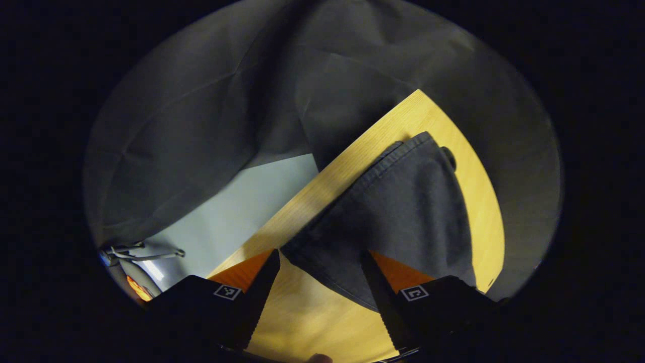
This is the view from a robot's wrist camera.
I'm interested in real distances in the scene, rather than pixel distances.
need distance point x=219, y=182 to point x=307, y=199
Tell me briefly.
68.5 centimetres
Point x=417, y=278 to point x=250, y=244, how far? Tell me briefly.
17.6 centimetres or so.
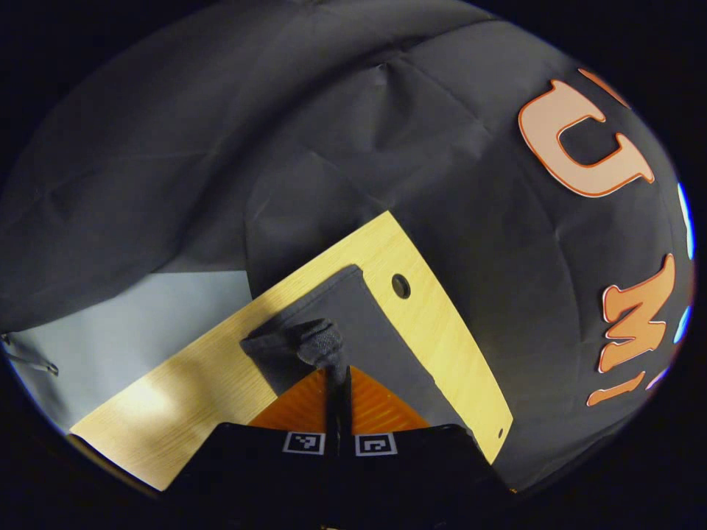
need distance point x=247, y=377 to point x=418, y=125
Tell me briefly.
55.4 centimetres
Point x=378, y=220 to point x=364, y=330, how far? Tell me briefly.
27.6 centimetres or so.
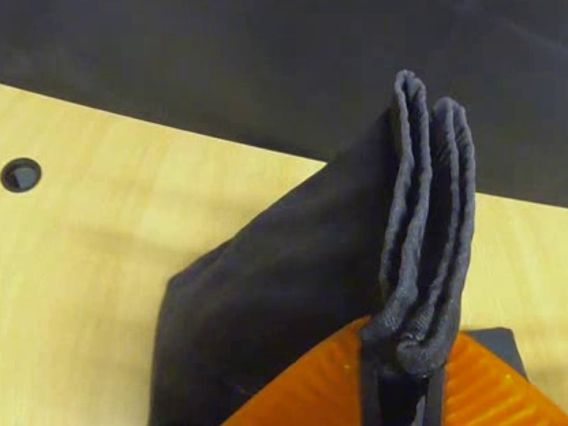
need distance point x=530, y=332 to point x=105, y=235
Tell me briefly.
60.1 centimetres
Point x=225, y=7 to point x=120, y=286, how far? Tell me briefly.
37.4 centimetres or so.
